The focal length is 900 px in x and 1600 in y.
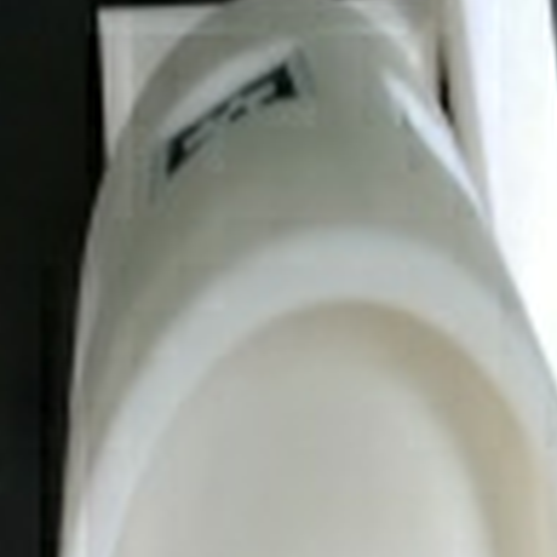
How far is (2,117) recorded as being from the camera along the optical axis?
240 mm

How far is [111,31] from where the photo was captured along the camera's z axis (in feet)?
0.761

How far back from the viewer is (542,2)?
212mm

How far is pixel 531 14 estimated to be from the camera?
0.694ft

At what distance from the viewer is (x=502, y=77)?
0.213 metres

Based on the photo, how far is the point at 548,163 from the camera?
0.214 meters

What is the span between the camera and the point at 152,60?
231 mm

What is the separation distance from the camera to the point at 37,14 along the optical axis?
9.39 inches

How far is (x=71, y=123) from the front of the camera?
241 millimetres
